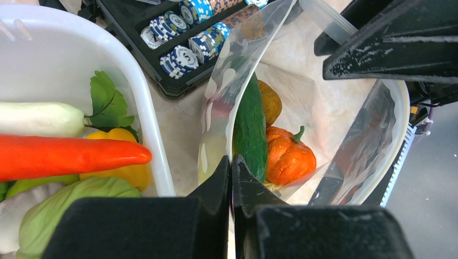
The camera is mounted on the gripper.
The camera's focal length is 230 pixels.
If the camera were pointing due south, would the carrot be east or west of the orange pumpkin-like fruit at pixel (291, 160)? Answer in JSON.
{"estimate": "east"}
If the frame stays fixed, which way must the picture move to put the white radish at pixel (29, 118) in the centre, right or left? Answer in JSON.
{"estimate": "right"}
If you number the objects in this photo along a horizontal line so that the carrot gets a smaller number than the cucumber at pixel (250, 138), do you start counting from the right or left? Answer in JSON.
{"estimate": "left"}
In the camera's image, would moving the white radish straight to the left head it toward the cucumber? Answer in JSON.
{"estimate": "no"}
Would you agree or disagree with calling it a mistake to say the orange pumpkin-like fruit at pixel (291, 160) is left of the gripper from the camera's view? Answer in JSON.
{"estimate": "agree"}
